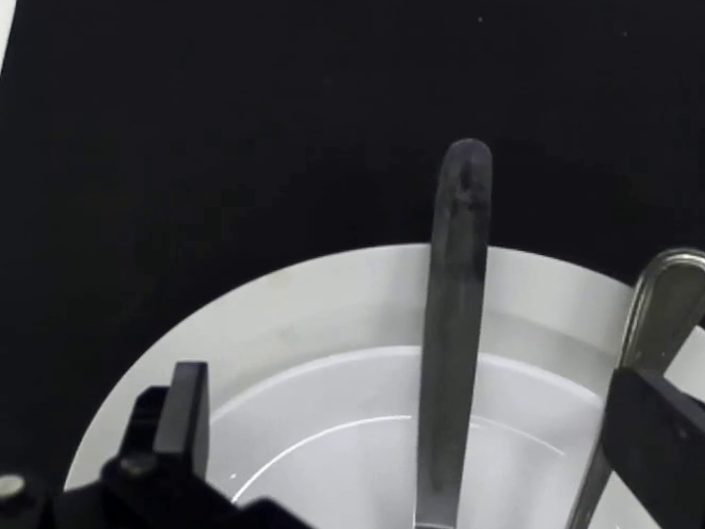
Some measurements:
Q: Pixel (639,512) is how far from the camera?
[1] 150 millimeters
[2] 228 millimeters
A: [2] 228 millimeters
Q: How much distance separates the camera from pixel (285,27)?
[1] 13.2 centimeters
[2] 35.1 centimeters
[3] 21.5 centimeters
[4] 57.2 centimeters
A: [3] 21.5 centimeters
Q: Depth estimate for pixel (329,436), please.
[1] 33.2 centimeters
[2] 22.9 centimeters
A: [2] 22.9 centimeters
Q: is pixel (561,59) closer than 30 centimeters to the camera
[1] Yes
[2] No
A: [1] Yes
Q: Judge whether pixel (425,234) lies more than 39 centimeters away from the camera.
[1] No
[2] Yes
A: [1] No
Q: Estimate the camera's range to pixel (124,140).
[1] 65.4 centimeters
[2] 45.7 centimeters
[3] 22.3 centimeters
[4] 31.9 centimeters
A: [3] 22.3 centimeters
